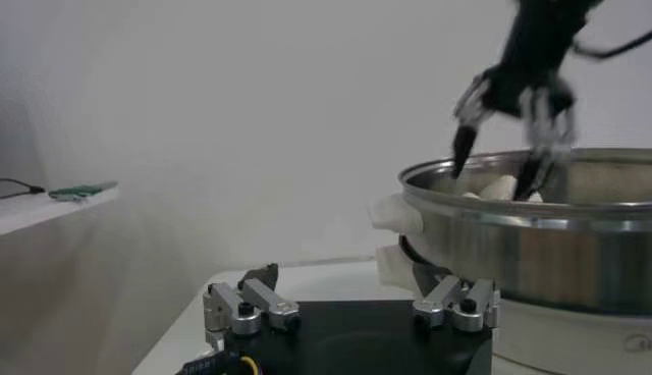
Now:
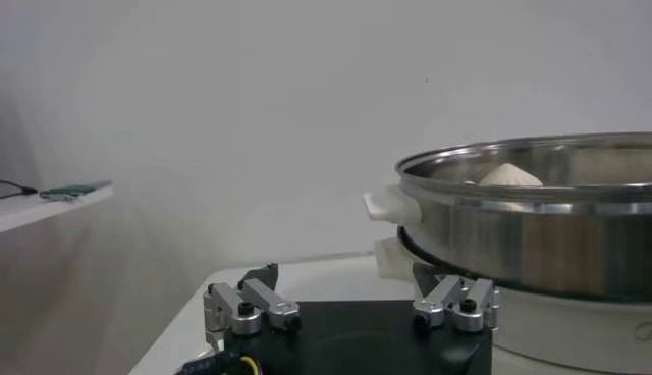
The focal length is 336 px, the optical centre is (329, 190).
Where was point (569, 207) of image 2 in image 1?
[565, 223]
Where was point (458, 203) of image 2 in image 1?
[459, 215]
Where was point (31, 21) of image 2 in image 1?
[43, 25]
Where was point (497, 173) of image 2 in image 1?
[496, 185]
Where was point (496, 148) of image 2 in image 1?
[496, 159]
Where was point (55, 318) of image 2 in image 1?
[57, 316]
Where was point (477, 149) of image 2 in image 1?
[478, 160]
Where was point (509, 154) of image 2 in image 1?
[509, 166]
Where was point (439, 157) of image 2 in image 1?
[441, 167]
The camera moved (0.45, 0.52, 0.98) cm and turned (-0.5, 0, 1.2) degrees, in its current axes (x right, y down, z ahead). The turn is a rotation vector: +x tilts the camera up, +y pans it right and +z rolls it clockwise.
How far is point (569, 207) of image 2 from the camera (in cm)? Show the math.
In image 1: (565, 223)
Lens distortion: small
Corrected for the turn = (565, 223) rotated by (0.5, 0, -1.2) degrees = (565, 215)
Disparity in y = 215 - 207 = 8 px, too small to triangulate
Estimated depth ~ 20.1 cm
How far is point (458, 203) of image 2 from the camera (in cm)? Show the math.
In image 1: (459, 215)
Lens distortion: small
Corrected for the turn = (459, 215) rotated by (0.5, 0, -1.2) degrees = (459, 209)
Disparity in y = 209 - 203 = 6 px, too small to triangulate
Estimated depth ~ 24.7 cm
